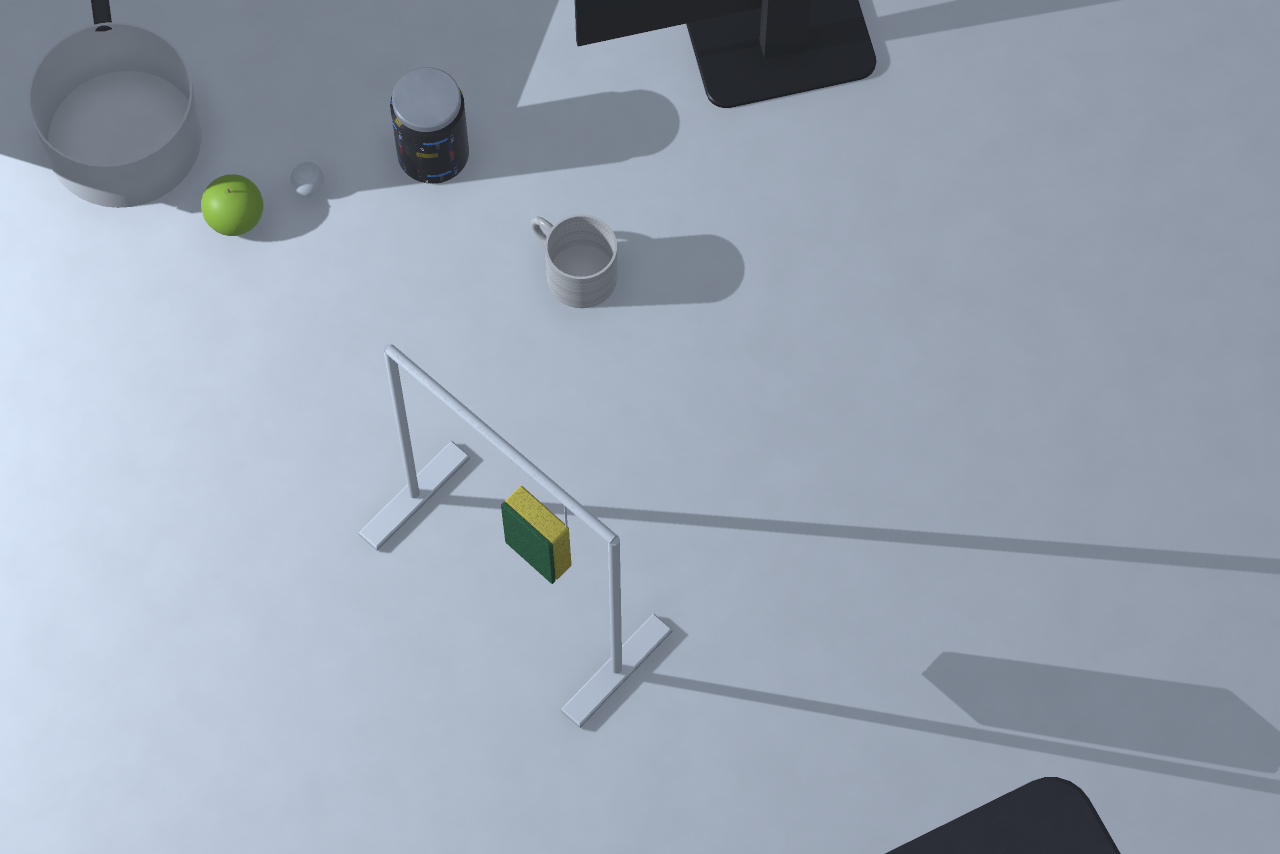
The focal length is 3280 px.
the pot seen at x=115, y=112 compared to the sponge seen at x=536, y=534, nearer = the sponge
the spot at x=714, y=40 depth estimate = 4.14m
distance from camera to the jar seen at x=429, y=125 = 3.93m
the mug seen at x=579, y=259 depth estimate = 4.02m
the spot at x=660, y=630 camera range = 3.83m
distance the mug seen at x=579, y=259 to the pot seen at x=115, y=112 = 0.62m
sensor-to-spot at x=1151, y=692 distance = 3.81m
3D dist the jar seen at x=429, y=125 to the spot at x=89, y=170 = 0.42m
